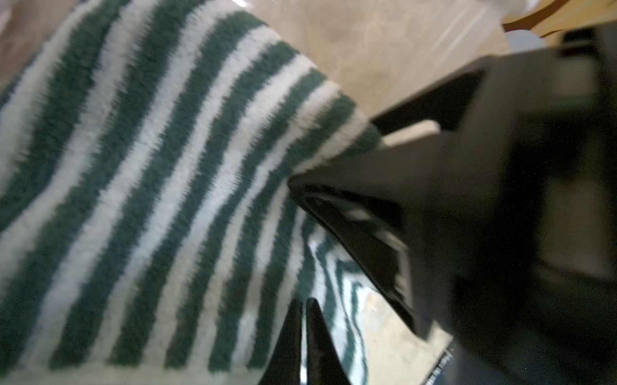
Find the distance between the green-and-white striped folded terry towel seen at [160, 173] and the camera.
89 millimeters
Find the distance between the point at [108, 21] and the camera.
76 millimeters
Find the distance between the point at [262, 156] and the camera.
101 millimeters
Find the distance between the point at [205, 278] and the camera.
100 millimeters
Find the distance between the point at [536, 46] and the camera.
353 millimeters
